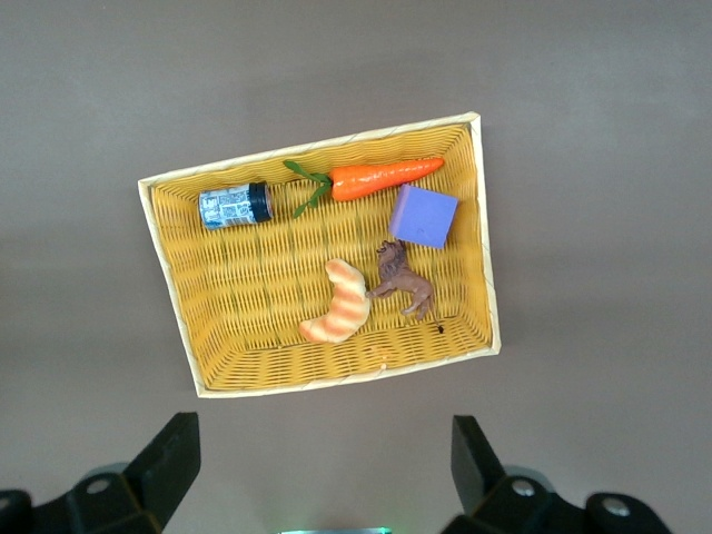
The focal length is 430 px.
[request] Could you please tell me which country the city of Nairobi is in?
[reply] Kenya
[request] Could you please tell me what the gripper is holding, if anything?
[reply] Nothing
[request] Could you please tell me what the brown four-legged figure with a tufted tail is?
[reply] A toy lion
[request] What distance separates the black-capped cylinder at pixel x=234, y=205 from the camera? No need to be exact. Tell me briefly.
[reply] 50 cm from the camera.
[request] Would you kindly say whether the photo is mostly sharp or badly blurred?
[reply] Mostly sharp
